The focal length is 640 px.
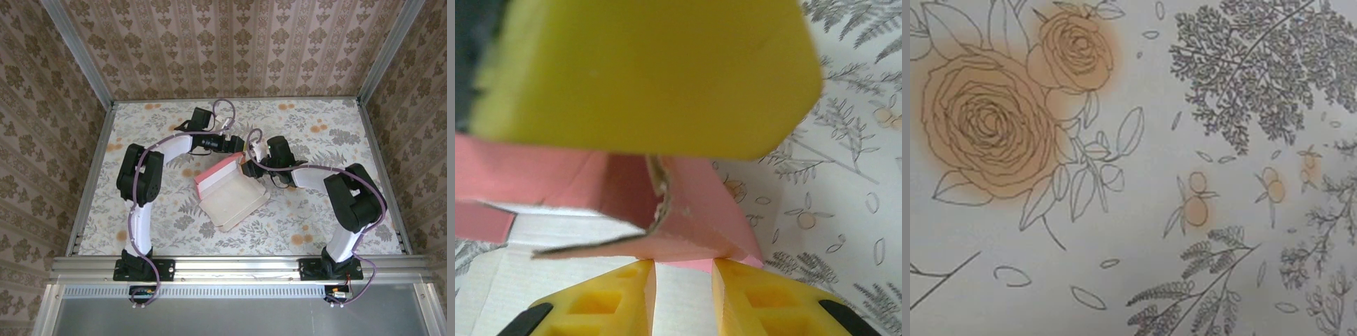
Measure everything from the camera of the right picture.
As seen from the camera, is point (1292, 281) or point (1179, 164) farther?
point (1292, 281)

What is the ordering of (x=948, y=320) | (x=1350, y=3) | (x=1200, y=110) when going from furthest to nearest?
(x=1350, y=3) → (x=1200, y=110) → (x=948, y=320)

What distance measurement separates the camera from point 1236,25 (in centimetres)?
26.9

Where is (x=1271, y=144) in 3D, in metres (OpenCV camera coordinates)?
(0.057, -0.010, 0.263)

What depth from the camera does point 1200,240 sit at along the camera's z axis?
224mm

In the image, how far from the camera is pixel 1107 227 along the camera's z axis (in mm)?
202

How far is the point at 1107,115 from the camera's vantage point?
21.4cm

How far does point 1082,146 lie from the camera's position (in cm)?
20.4

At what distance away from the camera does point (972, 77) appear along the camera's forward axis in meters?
0.188

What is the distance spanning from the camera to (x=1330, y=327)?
0.257 meters

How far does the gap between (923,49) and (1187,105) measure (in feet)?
0.312

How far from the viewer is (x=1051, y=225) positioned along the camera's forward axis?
0.622ft

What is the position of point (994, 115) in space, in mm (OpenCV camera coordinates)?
(-38, -14, 188)

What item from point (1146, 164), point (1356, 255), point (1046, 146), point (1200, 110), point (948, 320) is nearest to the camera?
point (948, 320)

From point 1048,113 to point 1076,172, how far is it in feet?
0.064

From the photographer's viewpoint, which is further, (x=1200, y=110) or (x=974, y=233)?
(x=1200, y=110)

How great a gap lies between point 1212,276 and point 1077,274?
55mm

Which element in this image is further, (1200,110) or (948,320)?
(1200,110)

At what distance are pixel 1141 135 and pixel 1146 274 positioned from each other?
0.157ft

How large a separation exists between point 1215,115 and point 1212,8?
4.6 centimetres

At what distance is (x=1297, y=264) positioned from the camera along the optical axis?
10.01 inches

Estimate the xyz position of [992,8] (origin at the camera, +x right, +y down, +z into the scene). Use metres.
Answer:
(-0.040, -0.046, 0.198)

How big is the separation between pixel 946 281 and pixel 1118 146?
0.072 m
